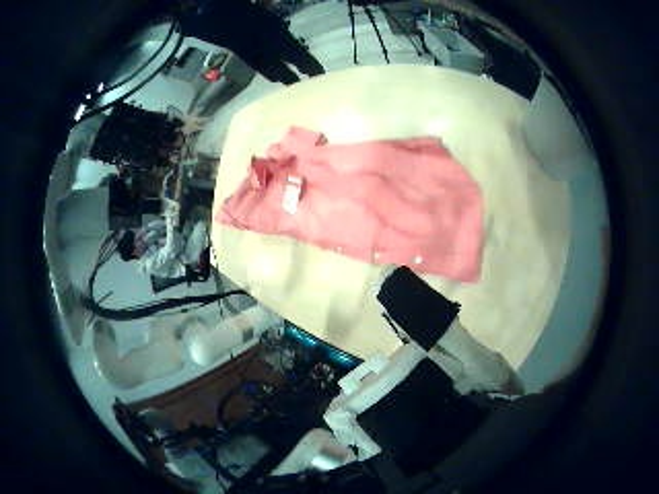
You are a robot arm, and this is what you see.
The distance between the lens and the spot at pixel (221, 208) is 14.8 inches.
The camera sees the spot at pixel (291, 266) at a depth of 16.2 inches.
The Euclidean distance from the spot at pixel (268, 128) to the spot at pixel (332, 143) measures 10.5 inches.
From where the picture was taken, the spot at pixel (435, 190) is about 8.7 inches away.
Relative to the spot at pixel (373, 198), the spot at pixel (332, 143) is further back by 1.9 inches.
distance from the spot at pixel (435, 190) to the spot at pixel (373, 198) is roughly 4.4 inches
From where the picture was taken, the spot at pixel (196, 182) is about 41.3 inches away.
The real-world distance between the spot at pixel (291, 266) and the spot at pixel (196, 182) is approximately 52.8 inches.
